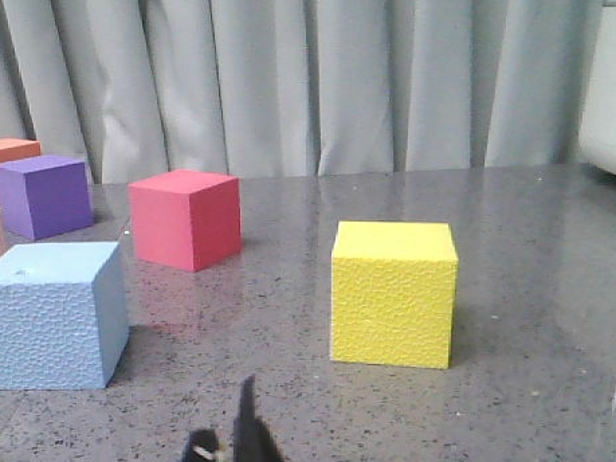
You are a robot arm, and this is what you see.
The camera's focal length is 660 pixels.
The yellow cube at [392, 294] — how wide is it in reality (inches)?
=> 2.3 in
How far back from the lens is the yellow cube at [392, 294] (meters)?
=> 0.330 m
